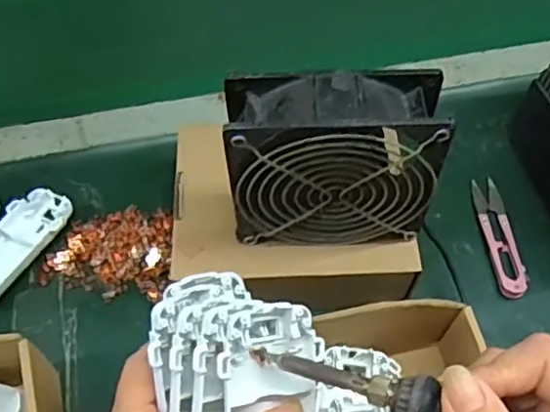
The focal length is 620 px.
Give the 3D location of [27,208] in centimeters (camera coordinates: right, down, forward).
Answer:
(-18.5, 0.2, 47.0)

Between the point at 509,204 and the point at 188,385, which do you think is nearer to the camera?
the point at 188,385

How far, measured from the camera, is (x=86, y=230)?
0.461 metres

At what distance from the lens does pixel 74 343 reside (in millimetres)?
424

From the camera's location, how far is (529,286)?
1.465 feet

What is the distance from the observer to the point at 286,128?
0.313 metres

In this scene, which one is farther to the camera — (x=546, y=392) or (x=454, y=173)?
(x=454, y=173)

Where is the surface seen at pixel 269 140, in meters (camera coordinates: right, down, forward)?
(-0.003, -0.034, 0.318)

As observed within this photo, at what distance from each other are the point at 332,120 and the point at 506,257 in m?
0.221

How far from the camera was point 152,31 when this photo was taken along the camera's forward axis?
764mm

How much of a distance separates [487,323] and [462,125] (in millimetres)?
180

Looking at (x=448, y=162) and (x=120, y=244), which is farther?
(x=448, y=162)

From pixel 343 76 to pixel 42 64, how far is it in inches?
20.08

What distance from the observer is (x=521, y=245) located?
464mm

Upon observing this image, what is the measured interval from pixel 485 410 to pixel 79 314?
29.5 cm

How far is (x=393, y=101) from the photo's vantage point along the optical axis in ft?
1.087

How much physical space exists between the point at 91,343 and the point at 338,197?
200 millimetres

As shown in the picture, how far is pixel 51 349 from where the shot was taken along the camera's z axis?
0.420 meters

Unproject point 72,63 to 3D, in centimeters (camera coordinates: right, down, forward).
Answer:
(-23.9, -16.8, 74.0)

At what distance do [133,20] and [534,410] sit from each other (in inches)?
25.57

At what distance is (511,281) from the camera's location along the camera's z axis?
1.434 feet

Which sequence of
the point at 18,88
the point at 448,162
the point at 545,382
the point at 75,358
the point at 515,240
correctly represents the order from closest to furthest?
1. the point at 545,382
2. the point at 75,358
3. the point at 515,240
4. the point at 448,162
5. the point at 18,88

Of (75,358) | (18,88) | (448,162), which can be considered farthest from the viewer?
(18,88)
